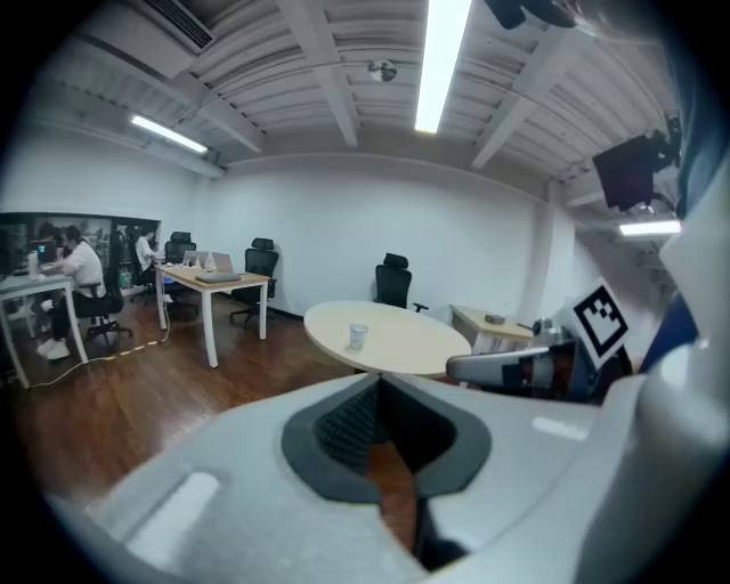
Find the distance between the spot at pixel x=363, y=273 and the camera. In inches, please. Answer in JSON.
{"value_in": 85.5}
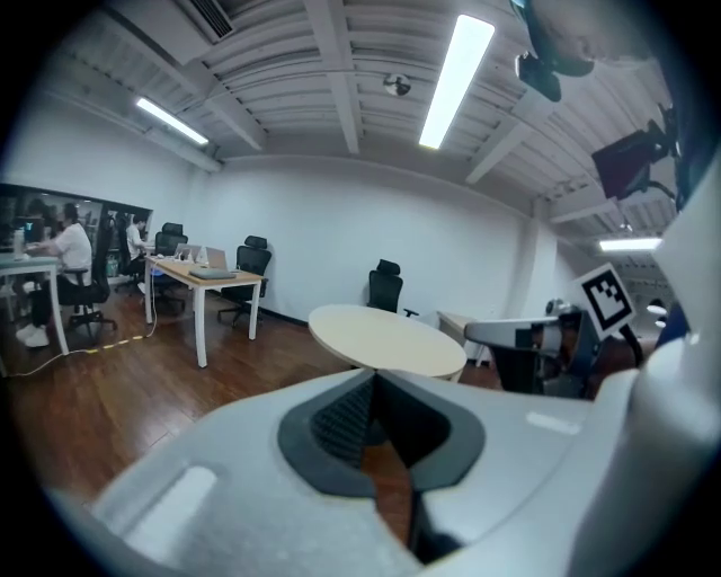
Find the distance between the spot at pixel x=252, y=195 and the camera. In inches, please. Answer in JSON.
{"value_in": 83.9}
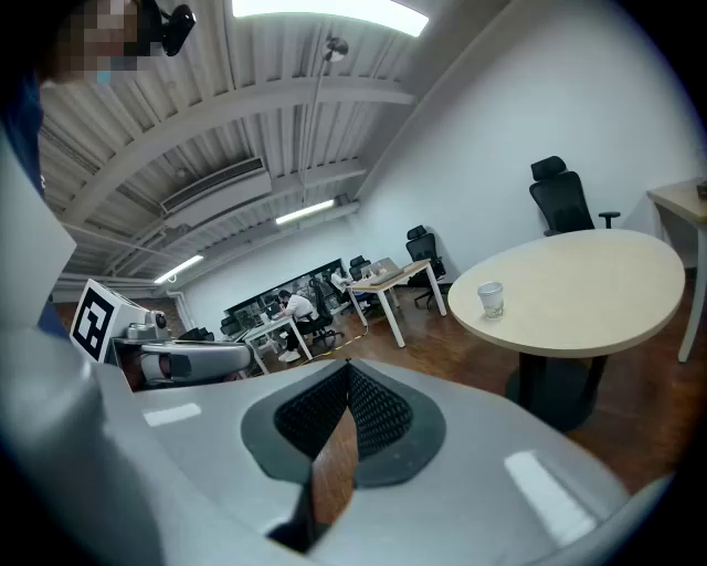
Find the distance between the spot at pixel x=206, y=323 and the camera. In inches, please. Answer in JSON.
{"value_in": 130.0}
